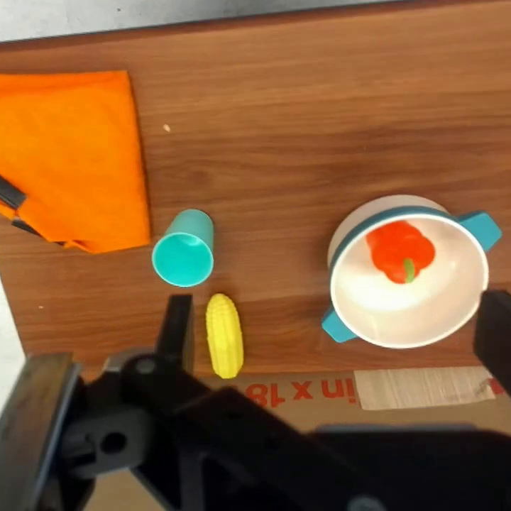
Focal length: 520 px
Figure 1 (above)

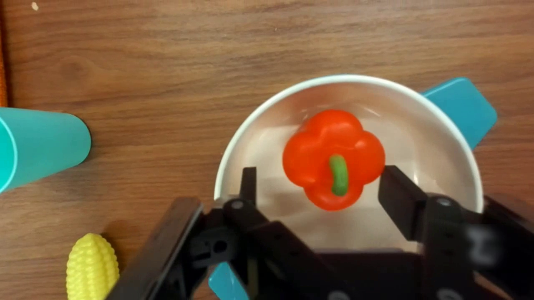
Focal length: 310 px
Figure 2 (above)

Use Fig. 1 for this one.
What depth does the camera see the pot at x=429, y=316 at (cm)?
The photo places the pot at x=429, y=316 at a depth of 48.7 cm.
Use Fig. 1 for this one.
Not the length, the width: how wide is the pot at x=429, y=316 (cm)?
The breadth of the pot at x=429, y=316 is about 13.1 cm.
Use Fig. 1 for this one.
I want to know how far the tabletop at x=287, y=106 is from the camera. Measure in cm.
From the lens, the tabletop at x=287, y=106 is about 43.7 cm away.
